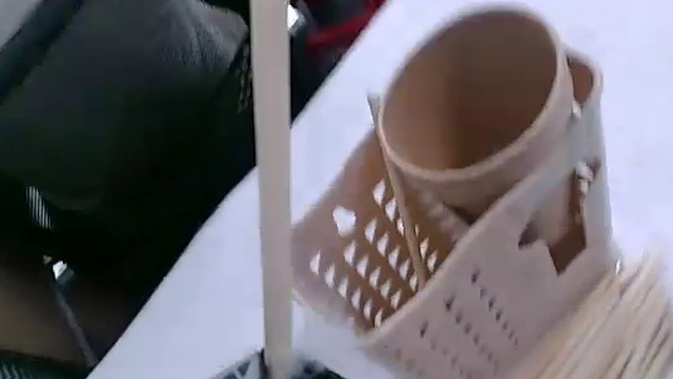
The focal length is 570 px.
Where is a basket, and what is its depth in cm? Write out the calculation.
Location: (448, 291)
Endpoints: (368, 352), (590, 64)
Size in pixels = √((590 - 368)² + (352 - 64)²) = 364 px
Real size ≈ 14.0 cm
Depth = focal length · real size / size in pixels = 570 · 14.0 / 364 = 21.9 cm
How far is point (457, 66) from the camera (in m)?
0.25
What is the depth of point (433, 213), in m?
0.24
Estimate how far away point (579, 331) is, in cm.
32.5
